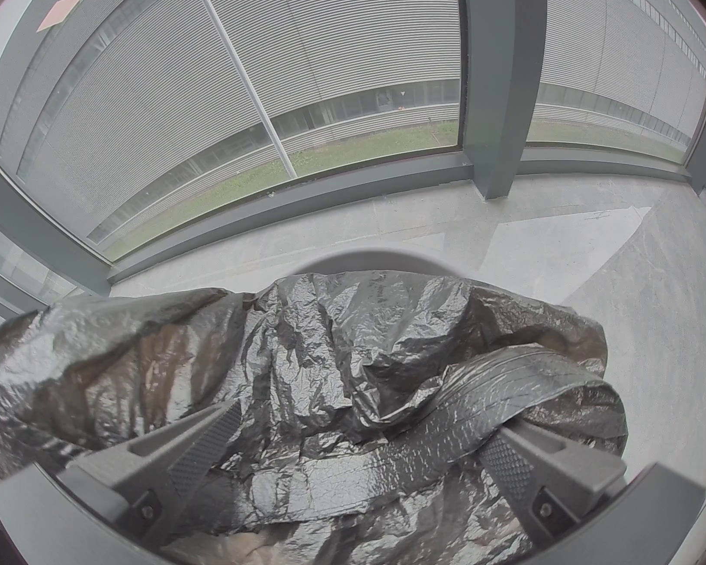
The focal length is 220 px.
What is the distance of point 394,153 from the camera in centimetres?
51.5

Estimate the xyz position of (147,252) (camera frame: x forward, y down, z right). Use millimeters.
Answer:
(607, -115, -724)

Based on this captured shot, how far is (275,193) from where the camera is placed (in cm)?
56.1

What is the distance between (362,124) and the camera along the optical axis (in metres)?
0.453

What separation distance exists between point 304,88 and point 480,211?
0.458 metres

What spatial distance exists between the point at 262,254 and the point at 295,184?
0.683ft

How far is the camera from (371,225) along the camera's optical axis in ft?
1.602

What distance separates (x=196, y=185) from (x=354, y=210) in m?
0.449

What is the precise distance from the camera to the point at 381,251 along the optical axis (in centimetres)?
16.5

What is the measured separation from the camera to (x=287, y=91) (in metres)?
0.372

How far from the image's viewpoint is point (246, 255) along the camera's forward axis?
52.9 centimetres

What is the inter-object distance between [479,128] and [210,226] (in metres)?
0.717

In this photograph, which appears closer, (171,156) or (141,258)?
(171,156)

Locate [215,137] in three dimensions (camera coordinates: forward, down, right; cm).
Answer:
(42.1, -34.8, -32.1)

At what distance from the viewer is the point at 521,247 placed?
393 mm

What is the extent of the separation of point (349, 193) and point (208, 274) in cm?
42.6

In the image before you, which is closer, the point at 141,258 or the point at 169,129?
the point at 169,129

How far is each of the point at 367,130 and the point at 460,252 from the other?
0.346 meters

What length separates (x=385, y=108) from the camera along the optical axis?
1.388ft

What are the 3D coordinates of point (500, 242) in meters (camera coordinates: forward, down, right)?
(0.407, -0.082, 0.301)
